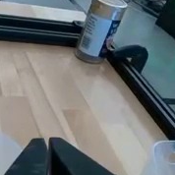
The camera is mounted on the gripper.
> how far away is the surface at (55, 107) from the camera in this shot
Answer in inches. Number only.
18.0
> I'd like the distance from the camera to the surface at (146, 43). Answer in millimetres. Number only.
3201
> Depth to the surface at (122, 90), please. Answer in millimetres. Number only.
560
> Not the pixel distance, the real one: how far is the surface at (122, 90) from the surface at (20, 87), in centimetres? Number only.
18.0
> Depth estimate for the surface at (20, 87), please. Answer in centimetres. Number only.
47.0
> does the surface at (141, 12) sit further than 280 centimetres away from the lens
yes
